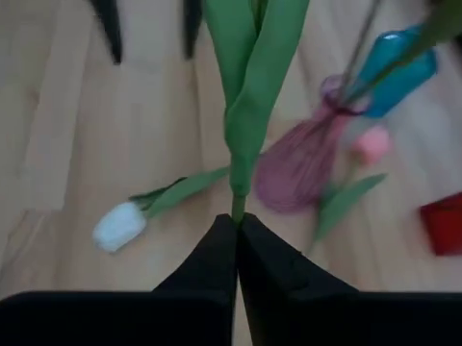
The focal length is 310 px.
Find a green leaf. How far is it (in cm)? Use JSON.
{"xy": [197, 182], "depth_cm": 31.8}
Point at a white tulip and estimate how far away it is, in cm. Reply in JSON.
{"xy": [122, 224], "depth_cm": 27.9}
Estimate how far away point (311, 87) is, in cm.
38.9
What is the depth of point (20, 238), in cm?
28.1
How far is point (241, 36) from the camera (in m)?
0.09
